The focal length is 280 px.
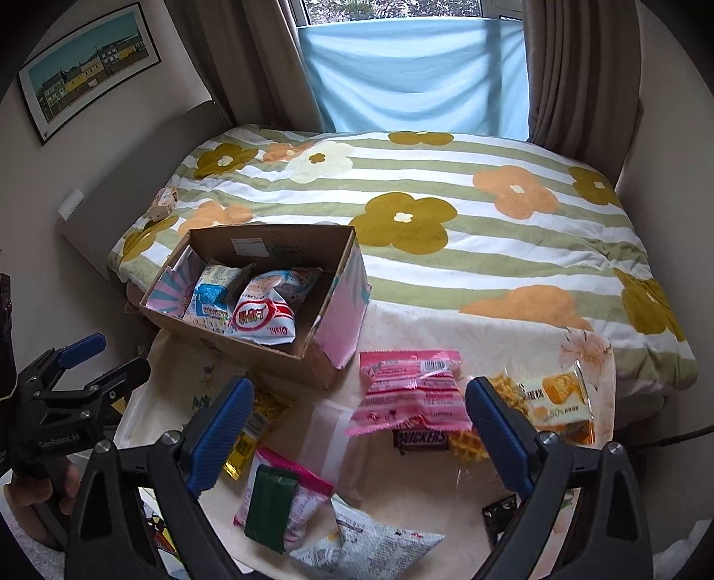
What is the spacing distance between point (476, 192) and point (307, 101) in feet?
3.44

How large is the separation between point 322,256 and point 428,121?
126.9 centimetres

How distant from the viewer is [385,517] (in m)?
0.23

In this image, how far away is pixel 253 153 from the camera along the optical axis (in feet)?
3.53

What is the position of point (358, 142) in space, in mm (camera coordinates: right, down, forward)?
(3, -678, 1001)

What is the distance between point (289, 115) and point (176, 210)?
0.85 meters

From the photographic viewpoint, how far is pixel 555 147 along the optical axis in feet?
2.84

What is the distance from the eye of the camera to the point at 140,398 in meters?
0.32

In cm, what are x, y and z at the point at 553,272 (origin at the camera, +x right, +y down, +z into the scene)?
(47.7, -8.0, 54.1)

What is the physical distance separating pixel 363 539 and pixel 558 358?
1.011ft

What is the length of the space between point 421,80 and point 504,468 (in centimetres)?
149.9

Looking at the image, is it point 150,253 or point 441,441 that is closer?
point 441,441

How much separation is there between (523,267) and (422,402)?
520mm

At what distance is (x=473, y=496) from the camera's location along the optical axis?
22.3cm

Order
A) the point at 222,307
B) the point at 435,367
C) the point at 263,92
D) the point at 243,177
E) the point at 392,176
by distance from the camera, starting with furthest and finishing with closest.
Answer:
the point at 263,92 → the point at 243,177 → the point at 392,176 → the point at 222,307 → the point at 435,367

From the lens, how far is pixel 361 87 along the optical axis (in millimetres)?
1097

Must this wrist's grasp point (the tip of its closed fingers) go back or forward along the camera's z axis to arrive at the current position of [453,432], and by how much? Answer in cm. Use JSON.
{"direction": "forward", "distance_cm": 11.1}

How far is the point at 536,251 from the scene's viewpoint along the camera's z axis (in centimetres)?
60.2

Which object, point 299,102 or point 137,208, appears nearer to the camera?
point 137,208

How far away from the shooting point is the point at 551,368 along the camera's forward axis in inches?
10.90

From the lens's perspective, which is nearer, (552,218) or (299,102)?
(552,218)

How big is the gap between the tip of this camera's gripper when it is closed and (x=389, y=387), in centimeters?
12.4

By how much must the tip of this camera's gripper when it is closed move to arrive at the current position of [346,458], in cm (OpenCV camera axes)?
(-1.2, 11.9, 11.8)

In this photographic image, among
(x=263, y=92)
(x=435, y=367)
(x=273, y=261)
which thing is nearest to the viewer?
(x=435, y=367)

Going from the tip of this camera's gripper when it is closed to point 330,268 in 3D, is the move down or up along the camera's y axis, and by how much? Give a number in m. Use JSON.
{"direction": "up", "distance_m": 0.090}

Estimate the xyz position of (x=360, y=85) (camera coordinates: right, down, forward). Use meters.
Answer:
(0.015, -1.145, 1.090)

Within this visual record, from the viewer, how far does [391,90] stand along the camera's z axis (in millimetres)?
1073
